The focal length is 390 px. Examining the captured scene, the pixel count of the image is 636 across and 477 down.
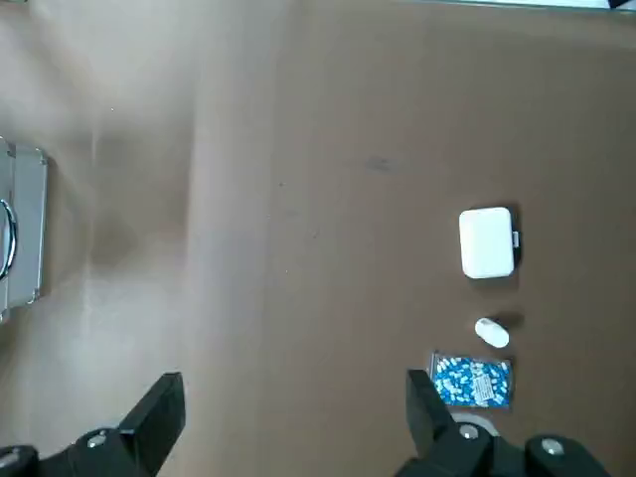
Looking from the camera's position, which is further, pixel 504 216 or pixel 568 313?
pixel 568 313

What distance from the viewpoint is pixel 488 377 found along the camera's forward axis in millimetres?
637

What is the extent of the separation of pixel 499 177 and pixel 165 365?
63.8 cm

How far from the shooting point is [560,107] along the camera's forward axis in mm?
618

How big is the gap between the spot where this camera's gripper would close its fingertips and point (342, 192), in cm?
49.3

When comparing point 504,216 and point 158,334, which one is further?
point 158,334

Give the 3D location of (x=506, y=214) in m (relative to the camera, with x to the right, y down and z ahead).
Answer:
(0.291, -0.040, 0.596)

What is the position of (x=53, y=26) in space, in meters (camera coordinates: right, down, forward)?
(-0.427, -0.343, 0.614)

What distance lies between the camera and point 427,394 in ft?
0.389

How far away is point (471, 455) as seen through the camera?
0.087 m

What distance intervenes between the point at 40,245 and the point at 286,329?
426 mm

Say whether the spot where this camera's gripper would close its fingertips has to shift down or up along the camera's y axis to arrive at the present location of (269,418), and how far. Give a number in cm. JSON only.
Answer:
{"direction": "down", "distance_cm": 25.0}

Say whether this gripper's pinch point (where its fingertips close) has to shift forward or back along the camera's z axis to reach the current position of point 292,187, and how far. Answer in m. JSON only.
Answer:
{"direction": "forward", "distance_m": 0.473}

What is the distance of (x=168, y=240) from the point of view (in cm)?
63.5

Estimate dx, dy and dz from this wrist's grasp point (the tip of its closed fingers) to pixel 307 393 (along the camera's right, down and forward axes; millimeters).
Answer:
(-11, 204, 494)

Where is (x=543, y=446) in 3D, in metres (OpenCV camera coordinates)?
(0.053, 0.049, 0.090)

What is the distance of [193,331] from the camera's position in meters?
0.645

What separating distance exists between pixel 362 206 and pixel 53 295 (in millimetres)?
539

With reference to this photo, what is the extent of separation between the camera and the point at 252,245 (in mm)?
635

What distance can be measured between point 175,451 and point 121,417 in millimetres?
109

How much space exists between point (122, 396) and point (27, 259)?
0.271 meters

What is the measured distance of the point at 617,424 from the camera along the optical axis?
65.1 centimetres

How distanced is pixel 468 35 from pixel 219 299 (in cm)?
59.0

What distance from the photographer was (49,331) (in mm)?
647
